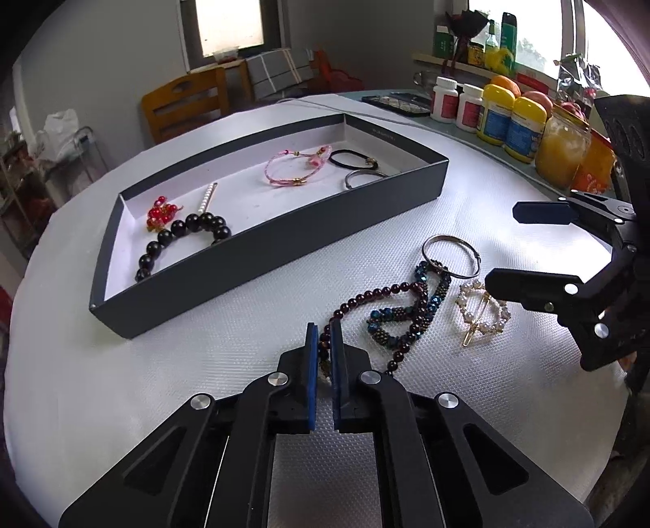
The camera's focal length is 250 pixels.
How far away from the viewer does pixel (177, 98) sit?
Answer:
794 mm
Length of the straight line joining pixel (479, 247) and the dark open box at (284, 240)?
Answer:
149 mm
Is the dark open box at (284, 240) farther from the camera than pixel (388, 367), or is it the other way around?
Answer:
the dark open box at (284, 240)
How far are pixel (177, 98) and the round pearl hair clip at (484, 313) from each other?
Answer:
1298 mm
What depth would a depth sensor at the camera report for pixel (479, 247)?
Answer:
172 mm
How far is the round pearl hair clip at (484, 313) from where the picture was taken?
Answer:
134 mm
What's farther from the viewpoint: pixel (368, 164) or pixel (365, 398)?
Answer:
pixel (368, 164)
